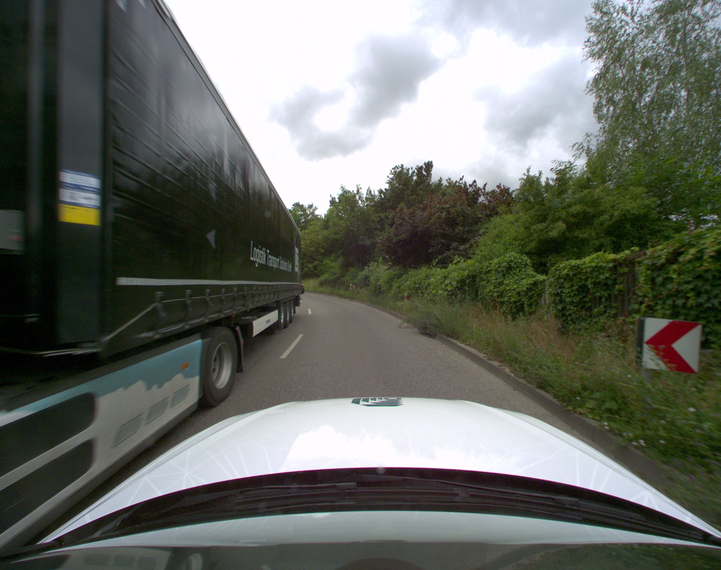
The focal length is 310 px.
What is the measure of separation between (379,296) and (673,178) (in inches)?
589

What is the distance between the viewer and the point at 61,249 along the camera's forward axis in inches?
74.7

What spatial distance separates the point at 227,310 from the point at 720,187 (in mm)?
13678

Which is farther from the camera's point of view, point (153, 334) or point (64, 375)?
point (153, 334)

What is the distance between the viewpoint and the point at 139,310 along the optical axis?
256 centimetres

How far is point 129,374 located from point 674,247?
558 centimetres

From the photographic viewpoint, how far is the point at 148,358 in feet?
9.56

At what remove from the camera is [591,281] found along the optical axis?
15.1ft

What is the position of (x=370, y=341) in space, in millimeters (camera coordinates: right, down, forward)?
(295, 1459, 8121)

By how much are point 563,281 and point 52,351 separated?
635cm

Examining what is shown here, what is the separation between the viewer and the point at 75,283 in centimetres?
200

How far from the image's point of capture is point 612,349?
9.51 ft

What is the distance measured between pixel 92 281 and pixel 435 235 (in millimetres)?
13391

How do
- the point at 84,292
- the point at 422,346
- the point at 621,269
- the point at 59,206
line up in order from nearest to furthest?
the point at 59,206, the point at 84,292, the point at 621,269, the point at 422,346

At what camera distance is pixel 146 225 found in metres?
2.63

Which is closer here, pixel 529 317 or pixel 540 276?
pixel 529 317

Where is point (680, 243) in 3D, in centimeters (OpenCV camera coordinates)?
(357, -46, 326)

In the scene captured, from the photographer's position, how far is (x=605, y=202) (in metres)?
6.95

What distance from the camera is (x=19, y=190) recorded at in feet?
5.40

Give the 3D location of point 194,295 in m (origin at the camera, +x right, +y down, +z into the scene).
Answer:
(-1.58, 0.10, 3.01)

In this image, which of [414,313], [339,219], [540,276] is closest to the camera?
[540,276]

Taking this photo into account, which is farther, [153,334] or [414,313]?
[414,313]

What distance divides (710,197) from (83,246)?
39.7 feet
